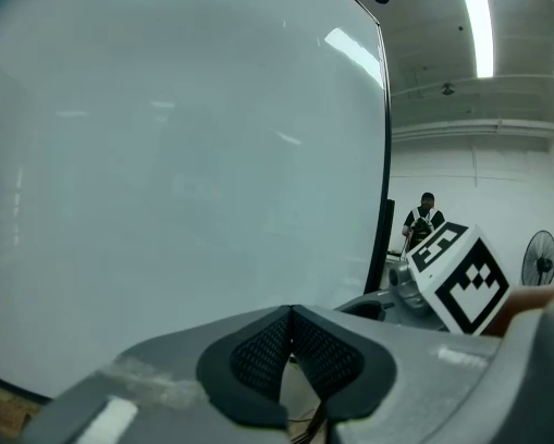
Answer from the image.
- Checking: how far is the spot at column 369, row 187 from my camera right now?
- About 0.248 m from the camera.
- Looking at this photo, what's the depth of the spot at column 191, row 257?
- Somewhere near 0.134 m.
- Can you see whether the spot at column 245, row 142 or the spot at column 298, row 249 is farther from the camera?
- It's the spot at column 298, row 249.
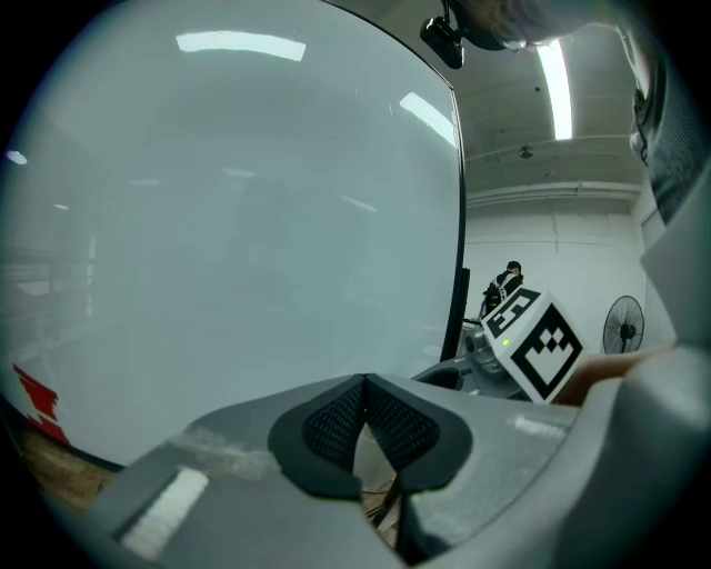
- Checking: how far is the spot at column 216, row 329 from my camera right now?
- About 0.114 m from the camera.
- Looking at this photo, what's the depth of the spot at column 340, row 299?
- Somewhere near 0.171 m.
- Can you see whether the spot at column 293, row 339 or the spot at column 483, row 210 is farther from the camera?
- It's the spot at column 483, row 210.
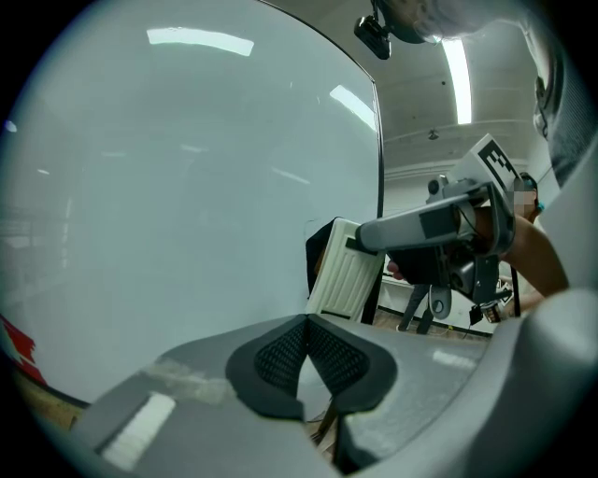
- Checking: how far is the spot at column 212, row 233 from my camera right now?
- About 0.124 m from the camera.
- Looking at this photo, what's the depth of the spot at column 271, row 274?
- Somewhere near 0.161 m.
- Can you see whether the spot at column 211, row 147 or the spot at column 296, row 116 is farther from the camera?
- It's the spot at column 296, row 116.
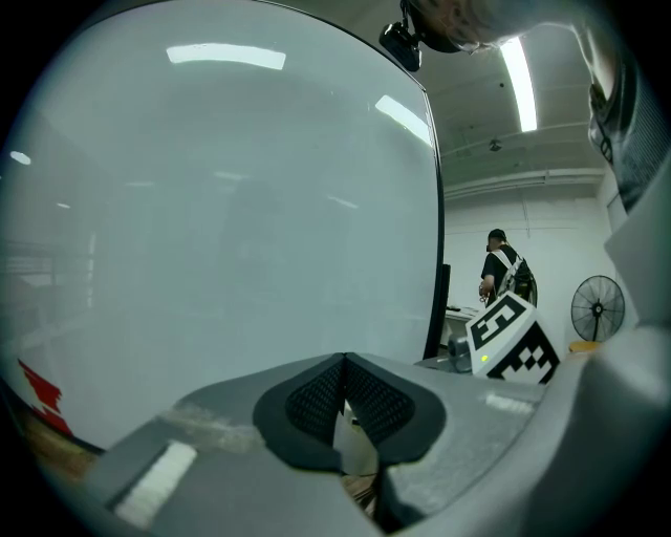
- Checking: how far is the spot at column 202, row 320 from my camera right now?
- About 0.109 m from the camera.
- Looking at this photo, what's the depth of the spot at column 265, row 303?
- Somewhere near 0.136 m.
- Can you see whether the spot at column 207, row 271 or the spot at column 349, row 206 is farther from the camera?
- It's the spot at column 349, row 206.
